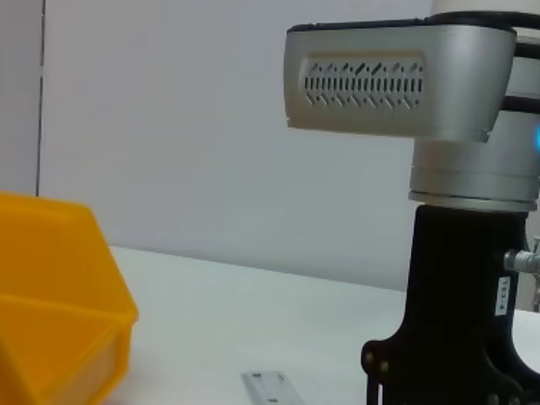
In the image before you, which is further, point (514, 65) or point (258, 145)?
point (258, 145)

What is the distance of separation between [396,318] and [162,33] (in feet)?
1.08

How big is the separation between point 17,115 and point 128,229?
0.489 feet

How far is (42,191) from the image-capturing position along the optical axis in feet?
2.77

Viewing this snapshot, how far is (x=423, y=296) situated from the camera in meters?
0.36

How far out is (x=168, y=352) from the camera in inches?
23.88

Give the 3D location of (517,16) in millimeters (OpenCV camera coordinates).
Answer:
(89, -67, 328)

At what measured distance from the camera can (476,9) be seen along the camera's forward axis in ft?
1.08

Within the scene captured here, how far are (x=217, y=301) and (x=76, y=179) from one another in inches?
8.34

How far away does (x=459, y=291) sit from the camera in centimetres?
35.0

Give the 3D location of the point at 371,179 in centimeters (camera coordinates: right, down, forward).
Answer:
(9.3, -2.1, 80.8)

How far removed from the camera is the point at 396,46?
31.9cm

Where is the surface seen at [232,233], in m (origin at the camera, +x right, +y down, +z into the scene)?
(-0.036, 0.030, 0.834)

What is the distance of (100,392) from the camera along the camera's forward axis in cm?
46.0

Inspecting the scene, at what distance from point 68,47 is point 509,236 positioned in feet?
1.87

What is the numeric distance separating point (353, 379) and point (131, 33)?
0.39 meters

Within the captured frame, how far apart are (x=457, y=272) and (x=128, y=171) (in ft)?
1.74

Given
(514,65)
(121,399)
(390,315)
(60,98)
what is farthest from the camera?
(60,98)

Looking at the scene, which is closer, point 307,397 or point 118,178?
point 307,397

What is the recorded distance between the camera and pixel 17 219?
1.613 ft

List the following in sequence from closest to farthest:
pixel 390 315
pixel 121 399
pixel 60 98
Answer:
pixel 121 399, pixel 390 315, pixel 60 98

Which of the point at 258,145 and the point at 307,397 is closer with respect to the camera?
the point at 307,397

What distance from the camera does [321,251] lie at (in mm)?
827
